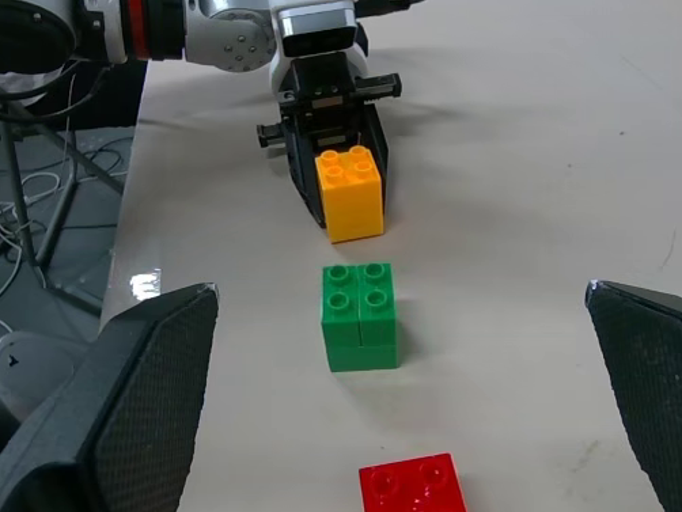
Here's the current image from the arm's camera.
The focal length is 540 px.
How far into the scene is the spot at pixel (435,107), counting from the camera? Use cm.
38.0 centimeters
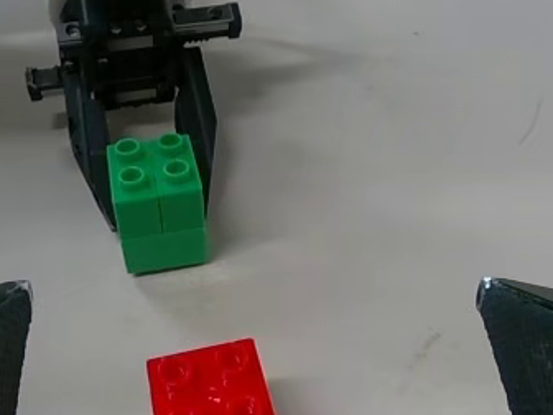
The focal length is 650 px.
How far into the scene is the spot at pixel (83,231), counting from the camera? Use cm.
24.7 centimeters
